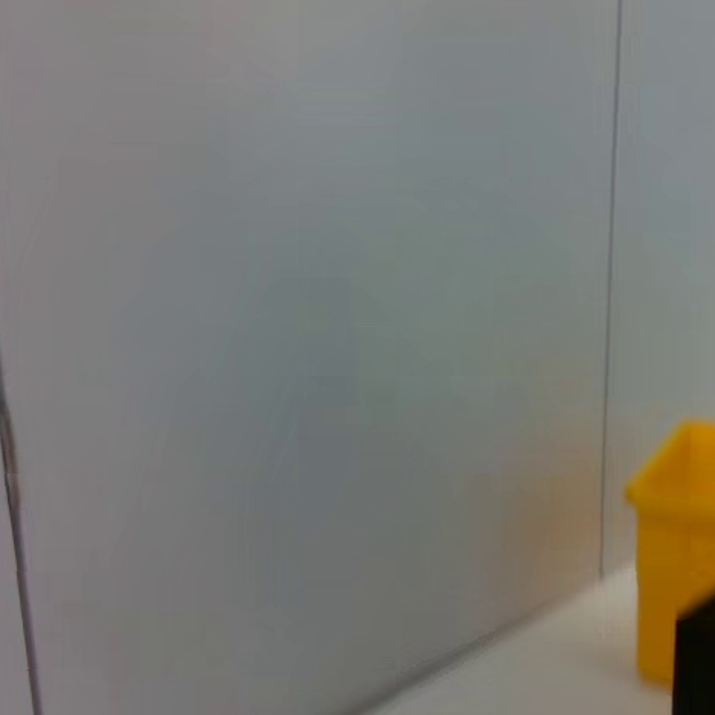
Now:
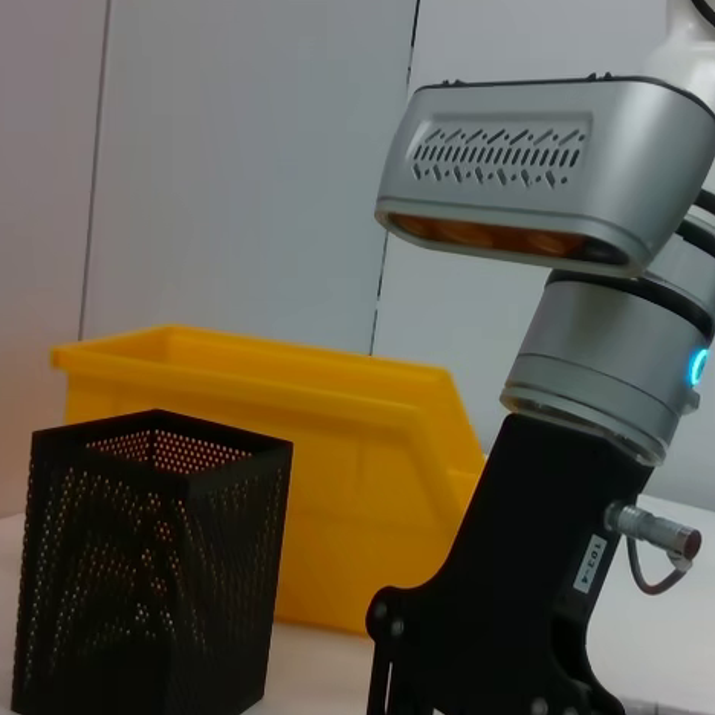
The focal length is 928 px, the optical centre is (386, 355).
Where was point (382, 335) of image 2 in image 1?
out of view
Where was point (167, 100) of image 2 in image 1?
[660, 206]
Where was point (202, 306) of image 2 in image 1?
[694, 382]
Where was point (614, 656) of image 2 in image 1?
out of view
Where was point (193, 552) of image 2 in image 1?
out of view
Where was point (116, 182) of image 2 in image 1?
[624, 295]
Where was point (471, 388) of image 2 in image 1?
out of view
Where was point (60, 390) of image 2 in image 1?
[591, 487]
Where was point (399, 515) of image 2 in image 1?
out of view
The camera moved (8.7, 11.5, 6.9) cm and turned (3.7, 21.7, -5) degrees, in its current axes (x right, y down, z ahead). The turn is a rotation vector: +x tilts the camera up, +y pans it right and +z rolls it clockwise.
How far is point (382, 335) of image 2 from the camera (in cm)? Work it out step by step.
Match in image 1: out of view, so can't triangulate
Depth by eye ≈ 95.4 cm
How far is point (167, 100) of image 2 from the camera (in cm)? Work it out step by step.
Match in image 1: (660, 206)
Lens distortion: small
Without the rotation = (660, 206) rotated by (-3.7, -21.7, 5) degrees = (309, 280)
Disparity in y = 280 - 100 = 180 px
Pixels from centre = 280 - 355 = -75 px
Depth = (focal length * move down - pixels from centre * move ahead) / disparity = (928 * 11.5 - (-75) * 6.9) / 180 = (10672 - (-517.5)) / 180 = 11189.5 / 180 = 62.2 cm
